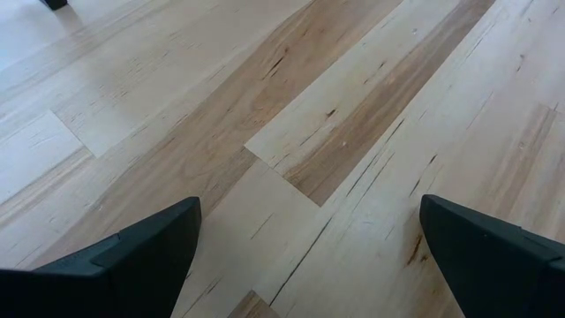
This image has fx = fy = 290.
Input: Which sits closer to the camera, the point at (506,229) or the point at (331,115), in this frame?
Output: The point at (506,229).
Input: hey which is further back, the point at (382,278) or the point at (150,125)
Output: The point at (150,125).
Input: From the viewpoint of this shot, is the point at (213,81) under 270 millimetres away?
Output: Yes.
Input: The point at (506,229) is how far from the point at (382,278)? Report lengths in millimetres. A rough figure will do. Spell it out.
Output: Forty-four millimetres.
